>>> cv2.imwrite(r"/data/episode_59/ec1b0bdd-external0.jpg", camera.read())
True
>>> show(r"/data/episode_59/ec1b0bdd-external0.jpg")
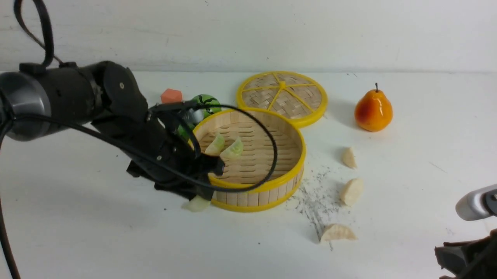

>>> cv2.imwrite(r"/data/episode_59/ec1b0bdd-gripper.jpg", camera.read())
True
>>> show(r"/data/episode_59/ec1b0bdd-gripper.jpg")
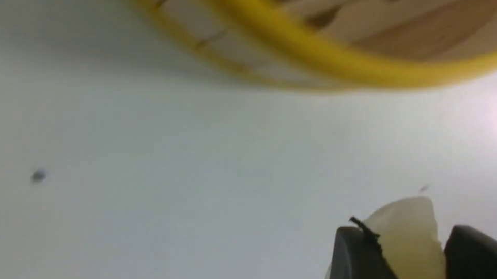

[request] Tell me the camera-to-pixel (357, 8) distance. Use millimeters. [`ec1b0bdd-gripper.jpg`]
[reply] 179 mm
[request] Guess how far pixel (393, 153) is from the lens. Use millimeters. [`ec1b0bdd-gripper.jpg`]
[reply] 234 mm
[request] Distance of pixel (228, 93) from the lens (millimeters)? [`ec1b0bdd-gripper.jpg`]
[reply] 194 mm
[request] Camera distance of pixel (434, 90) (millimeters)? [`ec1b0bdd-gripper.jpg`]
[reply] 238 mm
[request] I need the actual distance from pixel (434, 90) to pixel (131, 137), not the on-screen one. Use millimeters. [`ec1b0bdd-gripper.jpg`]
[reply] 151 mm
